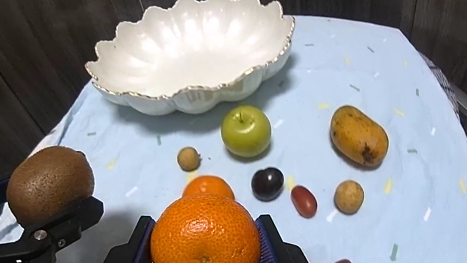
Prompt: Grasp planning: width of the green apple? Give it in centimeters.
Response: About 4.7 cm

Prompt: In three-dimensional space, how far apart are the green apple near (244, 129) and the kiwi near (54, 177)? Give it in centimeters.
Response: About 16.3 cm

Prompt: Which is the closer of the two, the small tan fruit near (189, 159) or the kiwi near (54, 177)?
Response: The kiwi

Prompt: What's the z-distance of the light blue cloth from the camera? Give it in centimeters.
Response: About 16.6 cm

